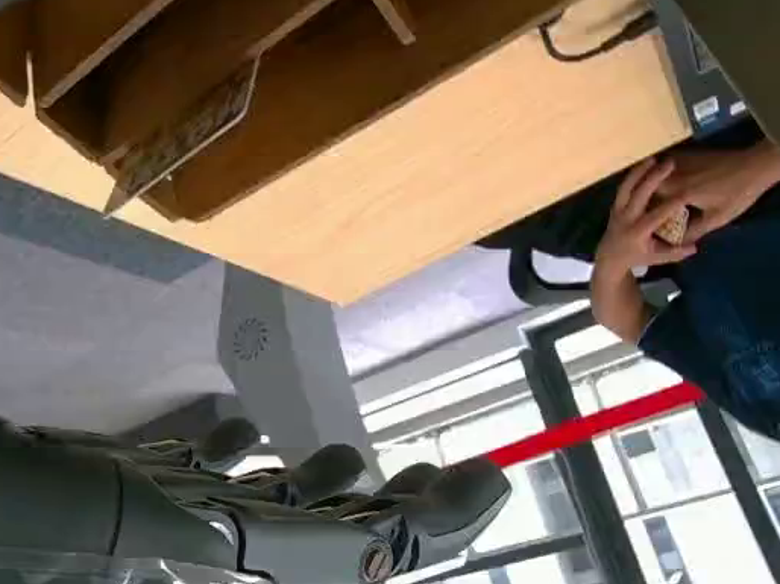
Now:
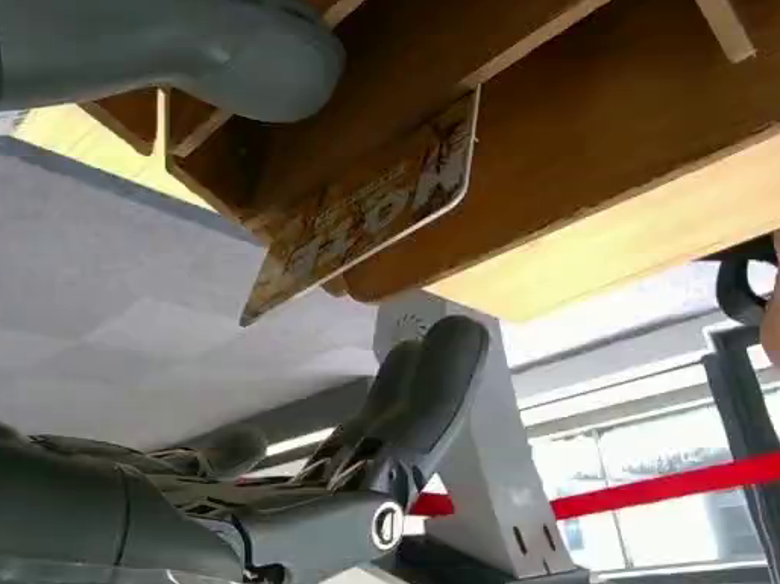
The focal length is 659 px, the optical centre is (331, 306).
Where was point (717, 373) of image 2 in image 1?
[532, 368]
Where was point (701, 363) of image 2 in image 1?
[518, 358]
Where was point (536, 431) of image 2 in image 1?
[381, 436]
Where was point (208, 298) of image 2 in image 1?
[40, 320]
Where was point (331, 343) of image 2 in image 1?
[175, 362]
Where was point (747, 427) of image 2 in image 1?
[560, 414]
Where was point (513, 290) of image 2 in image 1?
[333, 270]
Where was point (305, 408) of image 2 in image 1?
[153, 432]
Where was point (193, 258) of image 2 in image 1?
[26, 280]
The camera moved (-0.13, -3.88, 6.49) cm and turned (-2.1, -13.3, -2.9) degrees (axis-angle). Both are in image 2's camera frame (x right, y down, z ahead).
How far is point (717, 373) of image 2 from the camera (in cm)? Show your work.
In image 1: (532, 368)
Lens distortion: small
Corrected for the turn = (532, 368) rotated by (2.1, 13.3, 2.9) degrees = (711, 364)
Shift in y = 364 - 373 = -9 px, too small to triangulate
Depth by eye ≈ 307.1 cm
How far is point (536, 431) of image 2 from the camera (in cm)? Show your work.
In image 1: (381, 436)
Lens distortion: small
Corrected for the turn = (381, 436) rotated by (2.1, 13.3, 2.9) degrees = (533, 423)
Shift in y = 423 - 431 = -8 px, too small to triangulate
Depth by eye ≈ 350.1 cm
